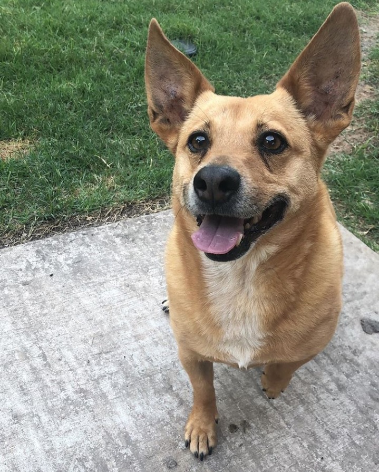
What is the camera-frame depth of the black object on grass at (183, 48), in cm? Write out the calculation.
Opposite edges: (176, 39), (195, 54)
Physical size parallel to the image plane: about 5.3 cm
Size in the image = sqrt((195 - 176)^2 + (54 - 39)^2) = 24 px
Focal length: about 460 px
Depth = focal length * physical size / size in the image = 460 * 5.3 / 24 = 101.6 cm
